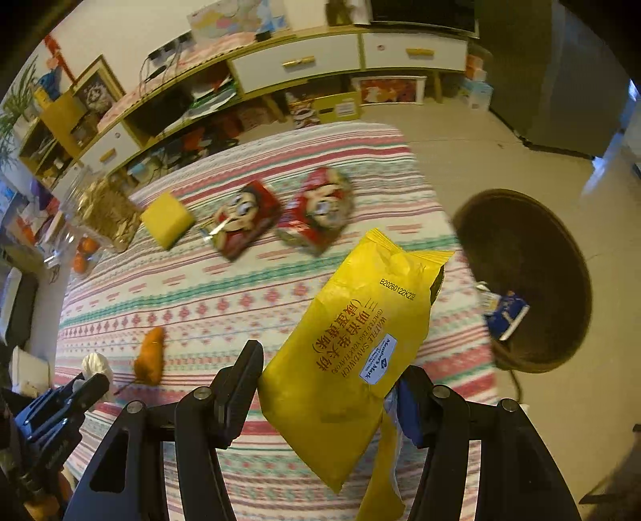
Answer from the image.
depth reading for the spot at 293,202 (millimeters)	219
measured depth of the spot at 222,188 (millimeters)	315
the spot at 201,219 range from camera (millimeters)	299
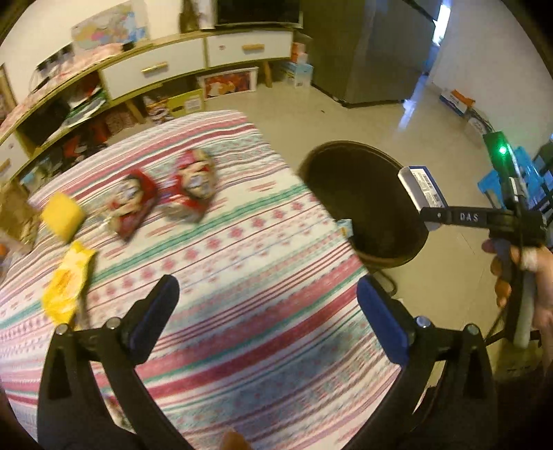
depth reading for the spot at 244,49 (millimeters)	799
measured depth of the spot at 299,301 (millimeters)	199
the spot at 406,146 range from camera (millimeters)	908
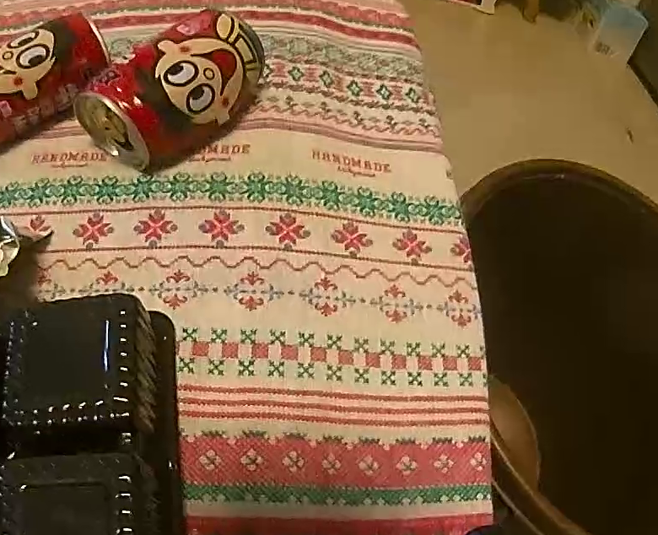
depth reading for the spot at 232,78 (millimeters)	233
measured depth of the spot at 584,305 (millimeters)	406
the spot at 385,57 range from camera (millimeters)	320
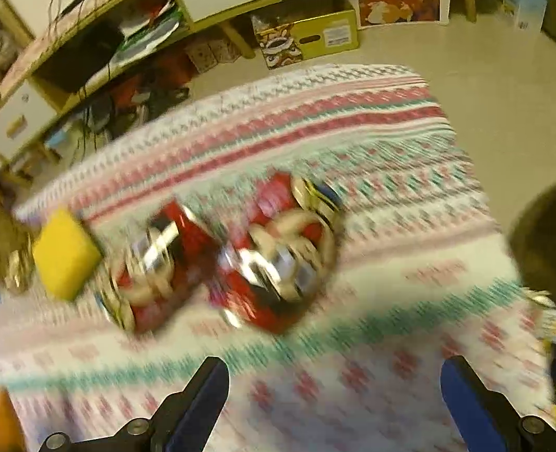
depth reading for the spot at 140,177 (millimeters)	292
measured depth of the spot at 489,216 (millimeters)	179
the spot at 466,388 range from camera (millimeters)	73
